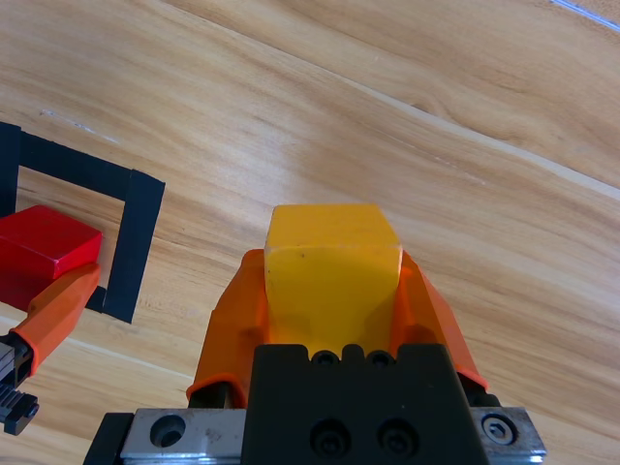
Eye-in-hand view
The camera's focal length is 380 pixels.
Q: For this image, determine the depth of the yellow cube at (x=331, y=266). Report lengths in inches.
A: I'd say 4.4 inches.
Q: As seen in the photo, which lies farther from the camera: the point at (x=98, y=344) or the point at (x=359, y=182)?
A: The point at (x=98, y=344).
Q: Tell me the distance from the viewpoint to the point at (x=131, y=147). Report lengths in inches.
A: It's 8.2 inches away.
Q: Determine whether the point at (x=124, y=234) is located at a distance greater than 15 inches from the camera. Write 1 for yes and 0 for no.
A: 0
